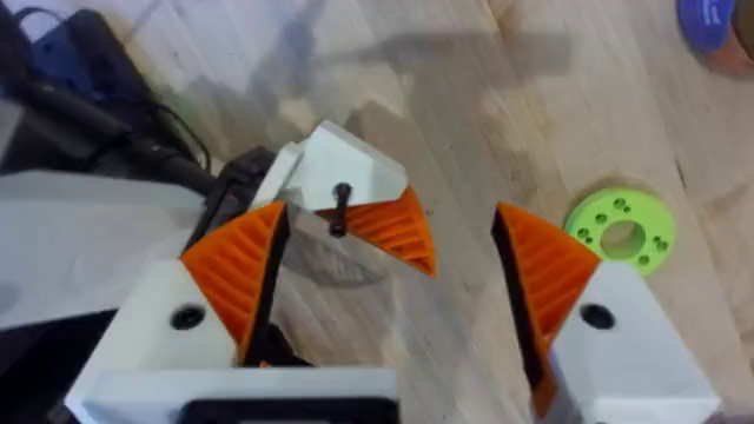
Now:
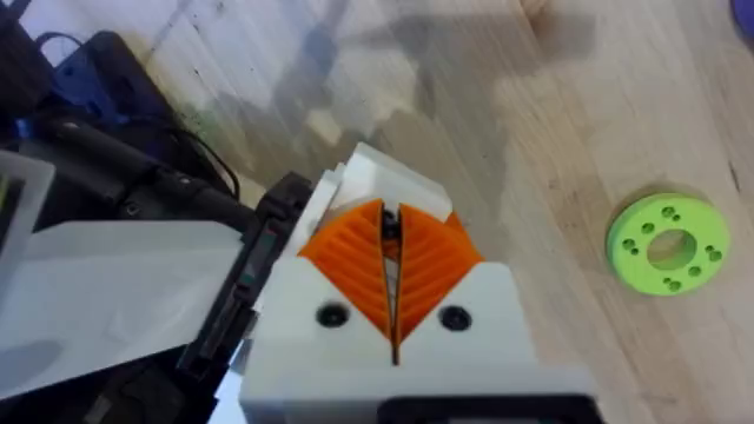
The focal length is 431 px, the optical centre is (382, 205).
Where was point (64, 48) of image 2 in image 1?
[44, 23]
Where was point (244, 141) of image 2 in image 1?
[221, 125]
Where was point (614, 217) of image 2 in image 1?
[571, 207]
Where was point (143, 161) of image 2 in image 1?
[119, 127]
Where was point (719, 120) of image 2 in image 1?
[666, 120]
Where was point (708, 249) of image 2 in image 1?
[656, 239]
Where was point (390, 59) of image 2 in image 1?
[364, 50]
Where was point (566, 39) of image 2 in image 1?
[529, 38]
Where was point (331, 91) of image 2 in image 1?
[307, 78]
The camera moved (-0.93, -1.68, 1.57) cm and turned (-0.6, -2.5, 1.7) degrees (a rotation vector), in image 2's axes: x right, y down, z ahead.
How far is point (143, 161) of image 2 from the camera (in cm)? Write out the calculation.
Same point in image 1: (119, 127)
Lens distortion: small
Corrected for the turn = (119, 127) rotated by (0.6, 2.5, -1.7) degrees = (142, 132)
Parallax in y = 132 - 161 = -29 px
Pixels from centre = 132 - 205 = -73 px
Depth = (focal length * move down - pixels from centre * move ahead) / parallax = (431 * (-1.68) - (-73) * 1.57) / (-29) = (-724.08 - (-114.61)) / (-29) = -609.47 / (-29) = 21.0 cm
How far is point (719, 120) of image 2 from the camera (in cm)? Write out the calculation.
Same point in image 1: (666, 120)
Lens distortion: small
Corrected for the turn = (666, 120) rotated by (0.6, 2.5, -1.7) degrees = (692, 104)
Parallax in x = 692 - 719 = -27 px
Pixels from centre = 692 - 382 = 310 px
Depth = (focal length * move right - pixels from centre * move ahead) / parallax = (431 * (-0.93) - 310 * 1.57) / (-27) = (-400.83 - 486.7) / (-27) = -887.53 / (-27) = 32.9 cm
